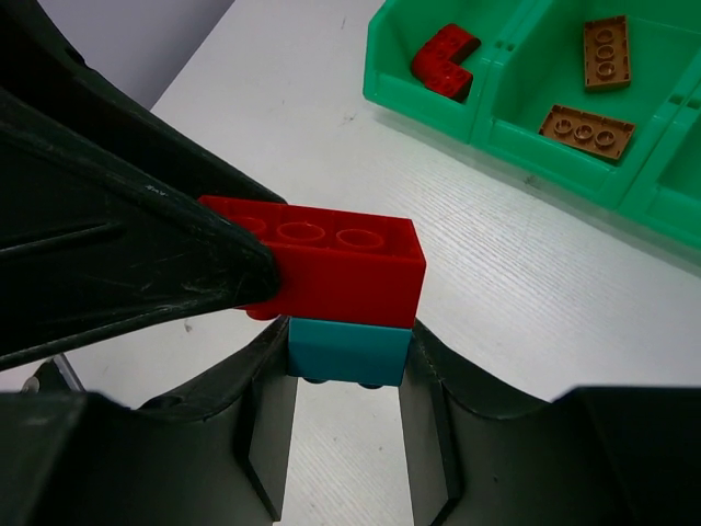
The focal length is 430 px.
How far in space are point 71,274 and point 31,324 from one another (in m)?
0.02

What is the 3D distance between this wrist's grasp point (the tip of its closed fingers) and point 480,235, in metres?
0.24

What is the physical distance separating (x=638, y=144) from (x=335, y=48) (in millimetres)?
334

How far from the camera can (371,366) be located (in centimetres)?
11.9

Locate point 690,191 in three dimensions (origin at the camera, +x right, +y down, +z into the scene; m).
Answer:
(0.243, -0.050, 0.302)

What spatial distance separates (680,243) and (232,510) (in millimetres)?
345

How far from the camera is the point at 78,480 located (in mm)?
35

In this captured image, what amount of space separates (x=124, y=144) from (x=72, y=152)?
41mm

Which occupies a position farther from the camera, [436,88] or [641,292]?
[436,88]

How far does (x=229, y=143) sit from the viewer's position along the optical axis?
50.2 cm

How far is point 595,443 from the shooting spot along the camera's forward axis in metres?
0.03

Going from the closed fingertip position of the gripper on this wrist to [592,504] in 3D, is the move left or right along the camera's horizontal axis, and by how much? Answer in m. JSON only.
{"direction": "right", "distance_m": 0.019}

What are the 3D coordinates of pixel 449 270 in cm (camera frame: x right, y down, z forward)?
(8.5, 0.7, 35.7)

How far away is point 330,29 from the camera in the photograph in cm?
49.5

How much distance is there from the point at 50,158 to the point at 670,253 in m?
0.36

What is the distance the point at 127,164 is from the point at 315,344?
0.207 feet

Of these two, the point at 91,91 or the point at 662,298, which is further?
the point at 662,298

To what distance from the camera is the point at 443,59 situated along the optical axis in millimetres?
396

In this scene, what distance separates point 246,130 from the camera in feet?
1.63

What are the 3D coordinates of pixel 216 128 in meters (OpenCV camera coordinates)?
(-0.157, -0.160, 0.519)

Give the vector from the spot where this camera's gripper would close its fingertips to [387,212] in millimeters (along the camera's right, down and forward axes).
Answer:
(37, -66, 246)

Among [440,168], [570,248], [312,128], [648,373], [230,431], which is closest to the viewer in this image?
[230,431]

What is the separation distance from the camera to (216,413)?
0.210ft

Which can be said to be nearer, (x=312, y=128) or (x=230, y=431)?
(x=230, y=431)

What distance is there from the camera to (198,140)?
1.725 feet

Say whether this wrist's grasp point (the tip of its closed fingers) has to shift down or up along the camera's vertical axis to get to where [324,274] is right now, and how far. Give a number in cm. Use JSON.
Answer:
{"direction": "up", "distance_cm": 1.8}

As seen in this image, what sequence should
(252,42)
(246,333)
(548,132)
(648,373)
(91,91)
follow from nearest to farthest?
(91,91)
(648,373)
(548,132)
(246,333)
(252,42)
